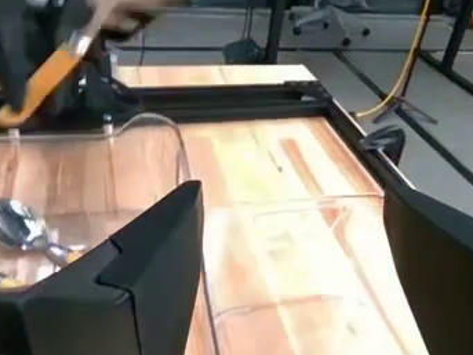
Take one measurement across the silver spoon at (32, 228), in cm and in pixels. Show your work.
Actual size ≈ 3.3 cm
Edges: (20, 248), (40, 215)
Size in pixels = sqrt((40 - 20)^2 + (248 - 215)^2) = 39 px
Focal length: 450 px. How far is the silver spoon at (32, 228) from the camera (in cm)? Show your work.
Distance from the camera = focal length * actual size / size in pixels = 450 * 3.3 / 39 = 38.1 cm
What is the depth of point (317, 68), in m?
2.965
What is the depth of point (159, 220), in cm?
8.0
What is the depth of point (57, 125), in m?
0.540
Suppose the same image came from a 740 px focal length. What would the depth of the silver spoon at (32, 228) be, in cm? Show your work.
Distance from the camera = focal length * actual size / size in pixels = 740 * 3.3 / 39 = 62.6 cm
